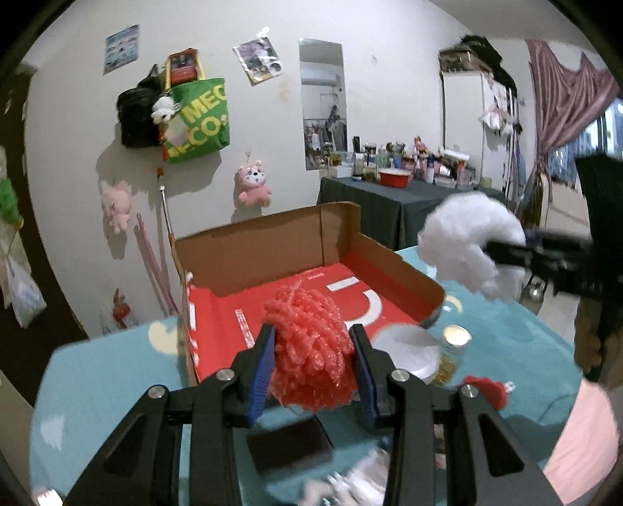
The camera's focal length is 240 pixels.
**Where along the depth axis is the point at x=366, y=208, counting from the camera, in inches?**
41 inches

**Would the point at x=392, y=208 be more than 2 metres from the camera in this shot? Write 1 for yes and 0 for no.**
0

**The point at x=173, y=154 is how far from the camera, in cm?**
83 centimetres

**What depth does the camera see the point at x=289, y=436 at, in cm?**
16 centimetres

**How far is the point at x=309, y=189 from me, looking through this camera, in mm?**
1375 millimetres

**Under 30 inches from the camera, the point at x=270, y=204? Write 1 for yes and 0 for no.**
0

